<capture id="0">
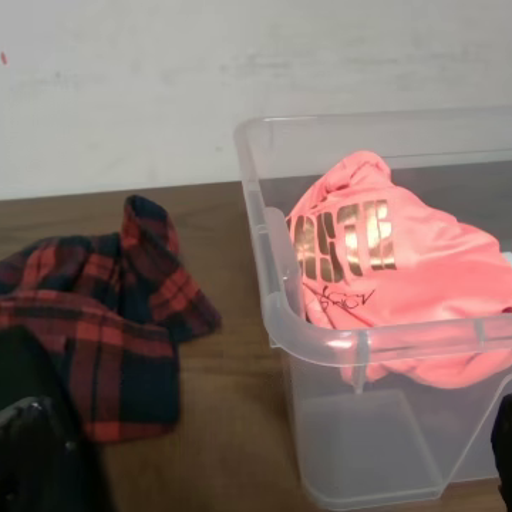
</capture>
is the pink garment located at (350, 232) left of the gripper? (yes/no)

No.

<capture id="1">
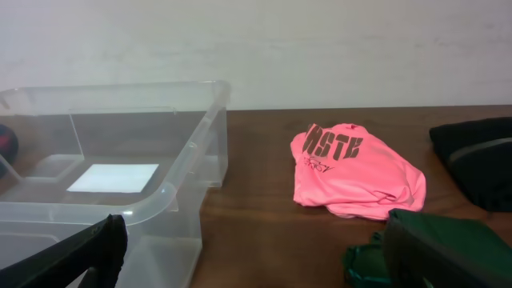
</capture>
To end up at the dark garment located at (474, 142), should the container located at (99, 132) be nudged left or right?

right

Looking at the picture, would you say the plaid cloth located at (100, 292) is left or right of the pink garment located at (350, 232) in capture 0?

left

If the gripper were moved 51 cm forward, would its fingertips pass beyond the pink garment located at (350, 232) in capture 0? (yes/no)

Yes.

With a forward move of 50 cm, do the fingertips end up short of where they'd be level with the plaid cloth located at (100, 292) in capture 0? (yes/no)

No.

